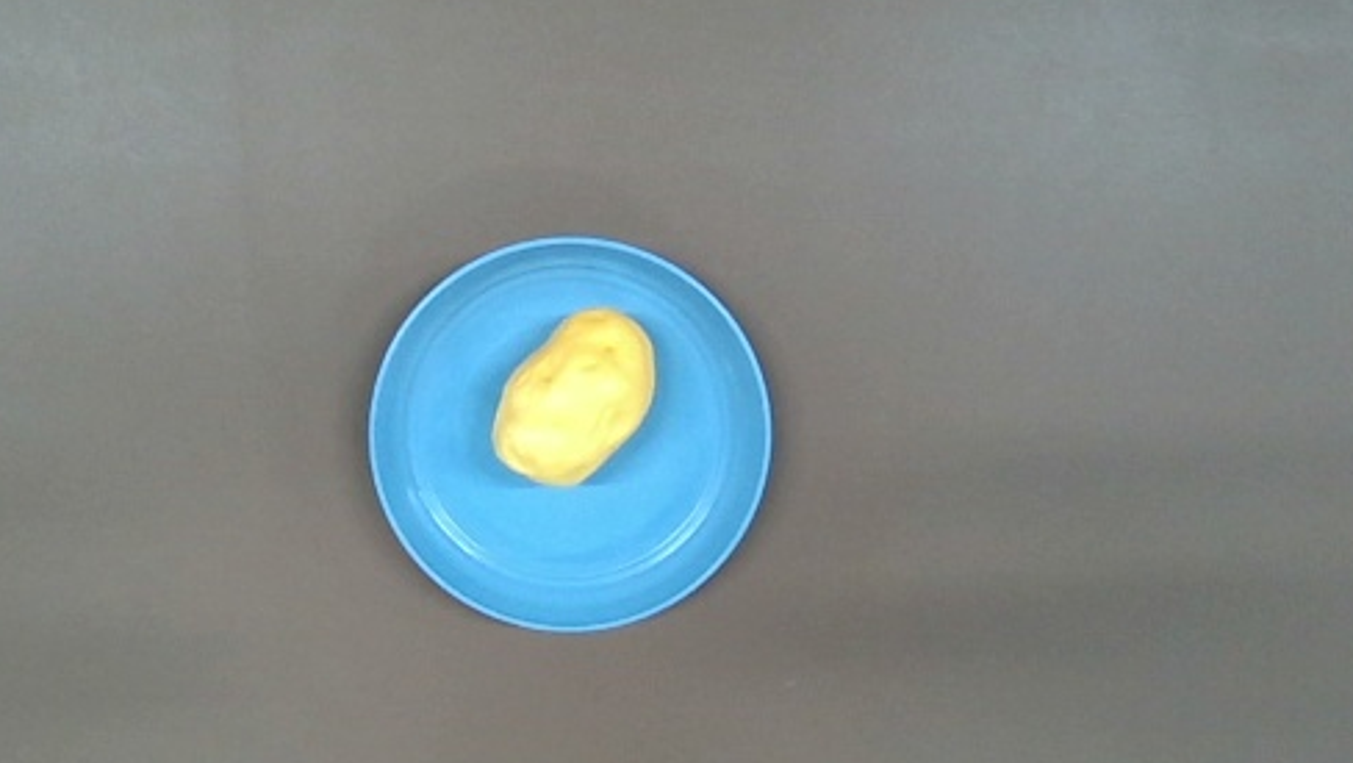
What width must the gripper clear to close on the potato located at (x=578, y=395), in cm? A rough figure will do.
About 6 cm

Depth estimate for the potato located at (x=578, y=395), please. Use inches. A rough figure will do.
About 20 in

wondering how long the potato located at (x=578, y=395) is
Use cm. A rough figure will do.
About 9 cm

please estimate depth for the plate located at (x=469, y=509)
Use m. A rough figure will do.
About 0.56 m

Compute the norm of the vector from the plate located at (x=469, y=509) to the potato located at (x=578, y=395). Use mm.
About 98 mm

